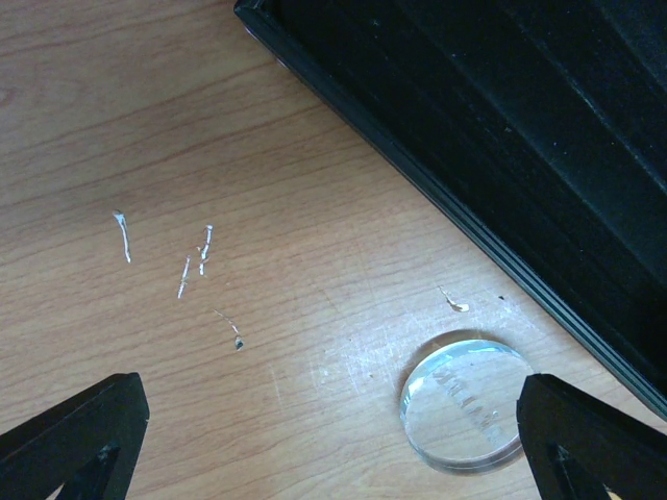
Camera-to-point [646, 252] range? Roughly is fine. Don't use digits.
fifteen centimetres
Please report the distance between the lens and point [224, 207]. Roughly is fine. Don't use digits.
fifteen centimetres
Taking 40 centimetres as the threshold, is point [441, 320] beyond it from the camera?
nope
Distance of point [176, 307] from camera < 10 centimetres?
nope
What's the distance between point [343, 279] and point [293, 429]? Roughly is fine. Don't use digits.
seven centimetres
